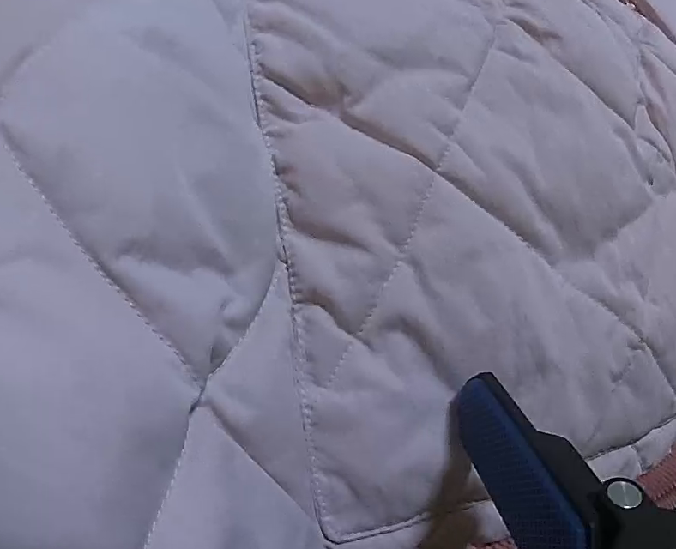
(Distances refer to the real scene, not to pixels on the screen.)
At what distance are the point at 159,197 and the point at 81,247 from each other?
0.058ft

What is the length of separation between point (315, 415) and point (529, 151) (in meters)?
0.087

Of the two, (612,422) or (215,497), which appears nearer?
(215,497)

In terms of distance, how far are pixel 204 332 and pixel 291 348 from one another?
1.9 cm

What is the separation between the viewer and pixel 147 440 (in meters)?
0.083

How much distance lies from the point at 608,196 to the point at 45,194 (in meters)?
0.143

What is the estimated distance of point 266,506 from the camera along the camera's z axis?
0.315 feet

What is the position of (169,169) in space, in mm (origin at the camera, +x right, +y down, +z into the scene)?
(-32, -20, 96)

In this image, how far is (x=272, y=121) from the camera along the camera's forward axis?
0.382 feet

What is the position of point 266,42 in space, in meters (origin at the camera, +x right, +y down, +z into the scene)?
(-0.017, -0.058, 0.123)

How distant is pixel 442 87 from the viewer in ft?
0.427

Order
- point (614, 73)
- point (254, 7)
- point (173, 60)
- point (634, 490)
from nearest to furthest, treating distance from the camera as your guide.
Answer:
point (634, 490) → point (173, 60) → point (254, 7) → point (614, 73)

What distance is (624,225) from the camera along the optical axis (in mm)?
139

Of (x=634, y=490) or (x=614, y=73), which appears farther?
(x=614, y=73)

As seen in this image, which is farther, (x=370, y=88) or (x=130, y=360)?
(x=370, y=88)

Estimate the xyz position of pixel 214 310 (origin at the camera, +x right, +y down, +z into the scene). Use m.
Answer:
(-0.023, 0.007, 0.098)

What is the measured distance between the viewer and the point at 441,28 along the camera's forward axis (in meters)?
0.137

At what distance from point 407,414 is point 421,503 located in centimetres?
2.2

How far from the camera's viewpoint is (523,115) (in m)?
0.135

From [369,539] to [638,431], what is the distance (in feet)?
0.290

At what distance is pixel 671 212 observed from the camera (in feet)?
0.495

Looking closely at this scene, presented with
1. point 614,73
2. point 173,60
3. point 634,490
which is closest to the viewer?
point 634,490

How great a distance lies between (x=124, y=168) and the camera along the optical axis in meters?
0.092
